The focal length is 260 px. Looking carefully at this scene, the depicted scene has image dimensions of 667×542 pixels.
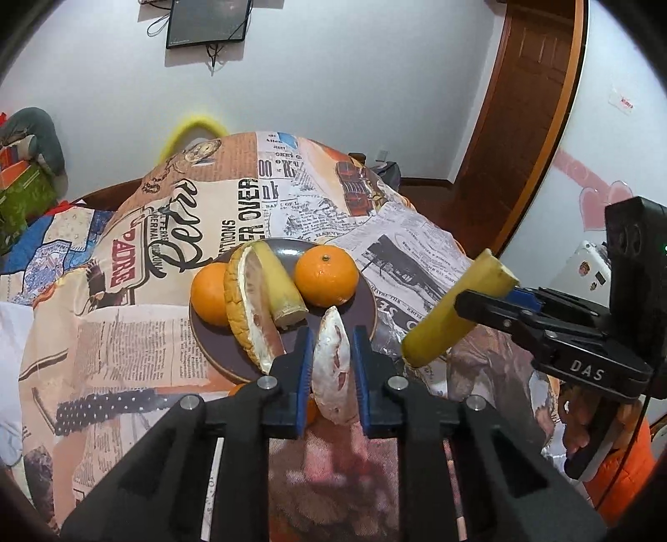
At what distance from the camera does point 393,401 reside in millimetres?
73

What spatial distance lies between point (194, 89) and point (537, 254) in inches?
77.40

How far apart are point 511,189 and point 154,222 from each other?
218.4cm

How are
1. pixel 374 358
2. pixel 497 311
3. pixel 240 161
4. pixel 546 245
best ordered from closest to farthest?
pixel 374 358 → pixel 497 311 → pixel 240 161 → pixel 546 245

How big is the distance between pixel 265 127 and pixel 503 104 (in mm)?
1845

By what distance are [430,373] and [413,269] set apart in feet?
0.536

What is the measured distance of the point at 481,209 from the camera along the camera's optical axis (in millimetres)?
1922

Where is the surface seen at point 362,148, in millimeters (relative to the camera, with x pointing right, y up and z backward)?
(197, 853, -1661)

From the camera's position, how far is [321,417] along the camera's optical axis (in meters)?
0.188

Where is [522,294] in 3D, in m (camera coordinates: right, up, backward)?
(0.141, -0.019, -0.154)

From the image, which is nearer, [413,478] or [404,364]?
[413,478]

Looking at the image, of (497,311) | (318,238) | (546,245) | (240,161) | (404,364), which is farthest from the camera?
(546,245)

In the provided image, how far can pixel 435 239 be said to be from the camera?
42.6 cm

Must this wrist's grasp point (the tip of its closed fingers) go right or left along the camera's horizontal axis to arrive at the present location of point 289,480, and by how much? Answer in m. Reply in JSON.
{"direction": "left", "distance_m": 0.033}

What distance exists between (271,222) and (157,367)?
0.299m

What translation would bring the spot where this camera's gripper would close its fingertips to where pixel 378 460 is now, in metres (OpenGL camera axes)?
(0.035, -0.118, -0.031)

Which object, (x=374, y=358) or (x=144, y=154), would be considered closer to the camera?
(x=374, y=358)

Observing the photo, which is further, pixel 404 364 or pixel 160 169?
pixel 160 169

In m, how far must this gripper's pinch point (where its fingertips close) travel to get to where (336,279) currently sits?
0.119

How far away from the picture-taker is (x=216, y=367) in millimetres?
202

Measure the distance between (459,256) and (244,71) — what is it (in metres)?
1.357

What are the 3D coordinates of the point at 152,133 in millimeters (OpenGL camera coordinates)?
(-980, 732, -973)

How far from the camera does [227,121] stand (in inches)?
45.54

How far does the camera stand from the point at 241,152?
52.4 cm

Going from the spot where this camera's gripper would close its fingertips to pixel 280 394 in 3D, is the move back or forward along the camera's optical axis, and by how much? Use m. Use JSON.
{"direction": "back", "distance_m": 0.055}

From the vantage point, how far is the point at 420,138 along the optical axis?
5.864 feet

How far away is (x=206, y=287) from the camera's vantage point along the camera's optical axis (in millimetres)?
208
